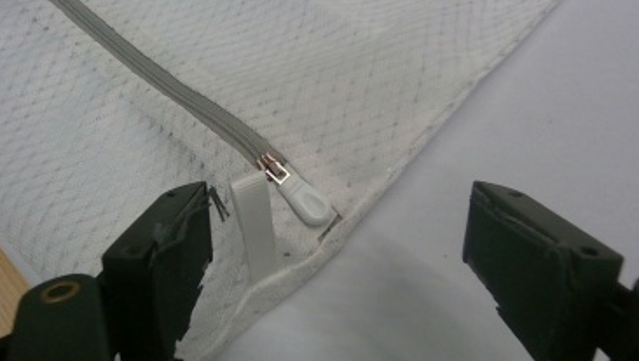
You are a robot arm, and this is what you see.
[request] which one closer to camera, point [48, 30] or point [507, 260]?
[reply] Point [507, 260].
[request] How far does point [320, 121] lie from the point of view of this shot? Report lengths in mm.
[reply] Around 154mm.
[request] Determine the distance from point [48, 30] to point [507, 260]. Report lengths in mm.
[reply] Around 207mm.
[request] Does point [549, 161] or point [309, 253] sit farther from the camera?
[reply] Point [549, 161].
[request] Tell me the distance from the camera to point [624, 309]. Report lengths in mm.
[reply] Around 64mm.
[request] Depth reading at point [377, 225]? Report lengths in mm.
[reply] Around 140mm.
[request] Point [549, 161] is how far from point [320, 121]? Report lengths in mm.
[reply] Around 92mm.
